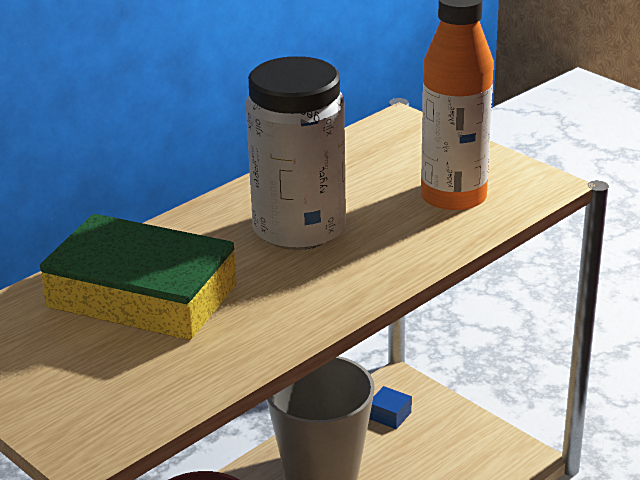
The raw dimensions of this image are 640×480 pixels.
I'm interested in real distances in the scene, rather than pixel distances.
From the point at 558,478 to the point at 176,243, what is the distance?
1.442 ft

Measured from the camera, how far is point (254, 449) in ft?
3.83

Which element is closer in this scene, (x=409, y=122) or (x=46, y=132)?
(x=409, y=122)

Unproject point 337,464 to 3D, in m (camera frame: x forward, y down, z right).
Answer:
(1.092, 0.180, 0.014)

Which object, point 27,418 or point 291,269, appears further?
point 291,269

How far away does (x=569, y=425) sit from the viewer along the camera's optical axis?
1123 millimetres

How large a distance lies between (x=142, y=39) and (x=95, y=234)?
63.6 centimetres

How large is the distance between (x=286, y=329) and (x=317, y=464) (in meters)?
0.26

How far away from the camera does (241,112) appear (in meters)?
1.64

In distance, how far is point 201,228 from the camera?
969 millimetres

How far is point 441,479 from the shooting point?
3.712 feet

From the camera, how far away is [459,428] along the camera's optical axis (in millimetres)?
1186

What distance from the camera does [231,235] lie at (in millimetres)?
960

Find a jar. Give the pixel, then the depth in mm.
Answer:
[296, 152], 895 mm

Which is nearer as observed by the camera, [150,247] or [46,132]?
[150,247]

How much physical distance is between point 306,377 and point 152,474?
0.16 metres

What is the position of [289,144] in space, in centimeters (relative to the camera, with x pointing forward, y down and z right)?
(89.2, -6.3, -2.0)

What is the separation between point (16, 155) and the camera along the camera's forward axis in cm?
144.1

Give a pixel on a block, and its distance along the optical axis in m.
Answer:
[390, 407], 1.184 m
